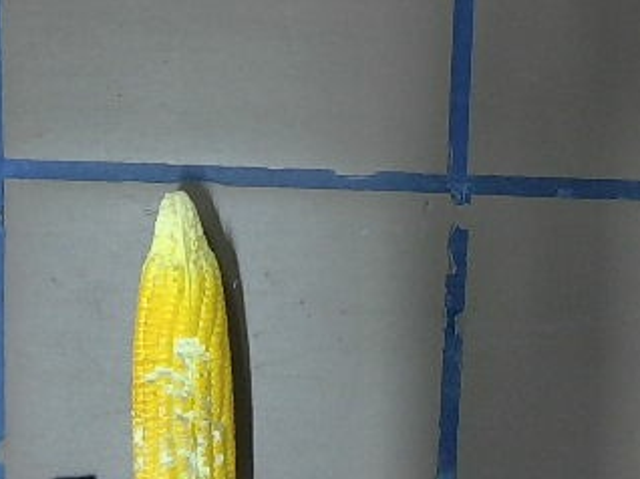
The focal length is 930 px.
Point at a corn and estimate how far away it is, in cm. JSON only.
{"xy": [186, 389], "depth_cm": 45.6}
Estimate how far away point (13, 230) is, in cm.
48.8
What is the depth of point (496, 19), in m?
0.461
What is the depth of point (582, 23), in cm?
45.8
